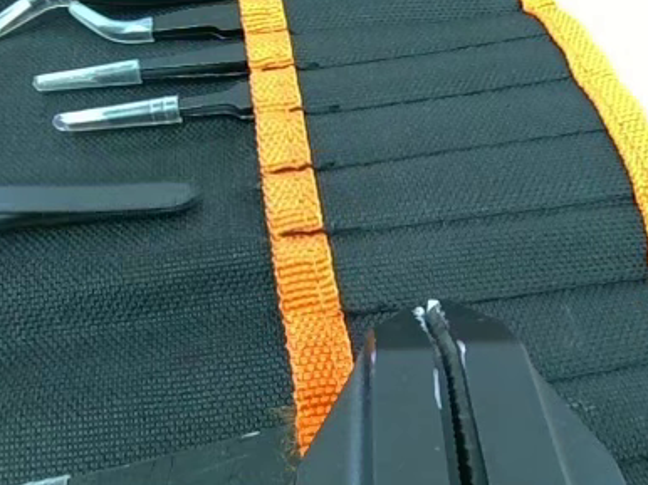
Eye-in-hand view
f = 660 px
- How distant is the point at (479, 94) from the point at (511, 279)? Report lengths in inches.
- It's about 1.8in.
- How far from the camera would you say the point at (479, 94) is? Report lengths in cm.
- The depth is 13.9cm.
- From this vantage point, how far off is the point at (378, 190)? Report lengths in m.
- It's about 0.123m away.
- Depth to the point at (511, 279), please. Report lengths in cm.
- The point at (511, 279) sits about 11.2cm away.
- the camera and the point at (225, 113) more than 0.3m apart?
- No.
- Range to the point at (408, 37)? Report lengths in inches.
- It's about 6.0in away.
